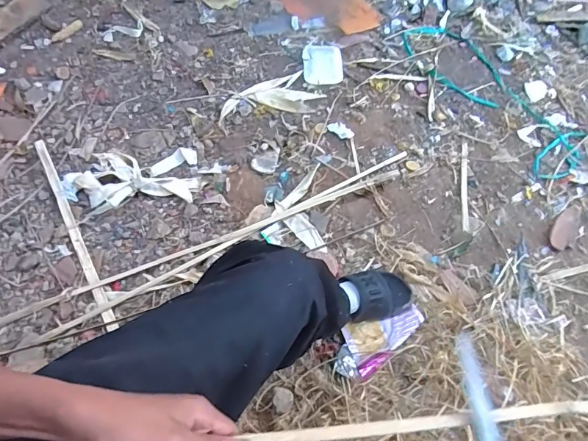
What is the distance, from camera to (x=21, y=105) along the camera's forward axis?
4.026ft

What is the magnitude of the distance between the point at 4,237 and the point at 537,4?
1829 millimetres

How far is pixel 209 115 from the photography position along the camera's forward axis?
121.6cm

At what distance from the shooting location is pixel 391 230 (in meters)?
1.031

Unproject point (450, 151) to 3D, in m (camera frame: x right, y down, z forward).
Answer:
(0.440, -0.196, 1.163)

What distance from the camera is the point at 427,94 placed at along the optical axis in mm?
1266

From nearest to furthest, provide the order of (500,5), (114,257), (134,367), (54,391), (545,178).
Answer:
1. (54,391)
2. (134,367)
3. (114,257)
4. (545,178)
5. (500,5)

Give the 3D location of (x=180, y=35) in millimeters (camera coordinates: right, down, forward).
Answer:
(-389, -633, 1403)

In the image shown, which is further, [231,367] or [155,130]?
[155,130]

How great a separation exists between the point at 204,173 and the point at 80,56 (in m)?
0.663

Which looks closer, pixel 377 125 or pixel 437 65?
pixel 377 125

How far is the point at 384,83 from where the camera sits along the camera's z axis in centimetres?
128.4

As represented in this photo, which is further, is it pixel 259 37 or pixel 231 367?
pixel 259 37

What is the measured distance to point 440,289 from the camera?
92.7cm

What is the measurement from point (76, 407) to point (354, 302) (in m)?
0.608

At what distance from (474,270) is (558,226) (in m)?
0.272

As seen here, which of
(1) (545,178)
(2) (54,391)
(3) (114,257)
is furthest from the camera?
(1) (545,178)

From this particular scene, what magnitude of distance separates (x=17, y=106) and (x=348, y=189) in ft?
3.338

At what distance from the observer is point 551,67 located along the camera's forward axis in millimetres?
1312

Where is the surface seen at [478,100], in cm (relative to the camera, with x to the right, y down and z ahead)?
(56.4, -36.8, 126.3)

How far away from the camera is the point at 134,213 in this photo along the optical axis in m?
1.044

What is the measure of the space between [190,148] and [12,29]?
0.807m

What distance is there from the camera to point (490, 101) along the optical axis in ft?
4.125
